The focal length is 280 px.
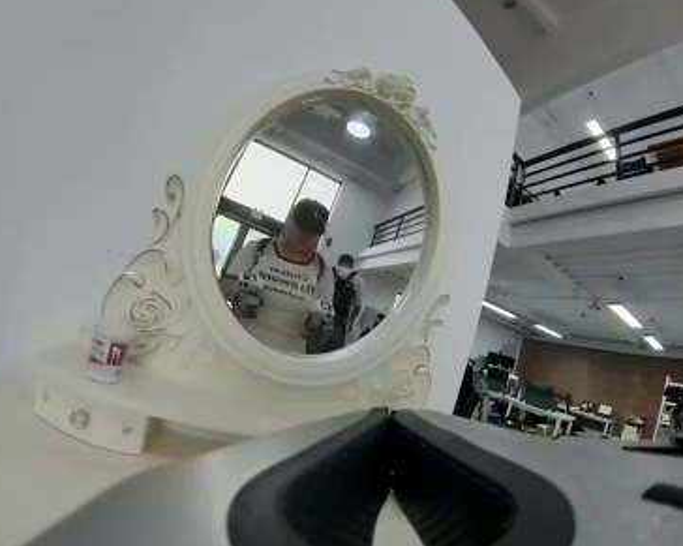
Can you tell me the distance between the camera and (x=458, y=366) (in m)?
0.681

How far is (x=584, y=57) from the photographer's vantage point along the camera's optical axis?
245.7 centimetres

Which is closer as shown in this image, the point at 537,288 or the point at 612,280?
the point at 612,280

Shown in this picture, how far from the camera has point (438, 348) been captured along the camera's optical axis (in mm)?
640

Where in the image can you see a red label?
(107, 351)

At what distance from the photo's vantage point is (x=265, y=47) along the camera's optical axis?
0.494 metres

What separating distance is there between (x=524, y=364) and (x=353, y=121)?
6.359 meters

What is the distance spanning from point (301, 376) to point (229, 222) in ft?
1.015

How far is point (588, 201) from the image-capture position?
2.068 metres

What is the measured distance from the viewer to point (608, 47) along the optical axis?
2.117 metres

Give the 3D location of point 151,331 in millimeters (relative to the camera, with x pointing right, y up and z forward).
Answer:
(-318, -94, 434)

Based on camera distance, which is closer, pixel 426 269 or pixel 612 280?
pixel 426 269

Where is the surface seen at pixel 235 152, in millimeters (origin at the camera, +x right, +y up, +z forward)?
(-198, 217, 492)

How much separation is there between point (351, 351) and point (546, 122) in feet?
19.897

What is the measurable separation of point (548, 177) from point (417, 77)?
3486 millimetres

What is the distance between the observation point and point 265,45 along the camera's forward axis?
0.494m

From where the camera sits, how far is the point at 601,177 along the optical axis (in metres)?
2.066

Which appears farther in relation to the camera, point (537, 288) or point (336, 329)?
point (537, 288)
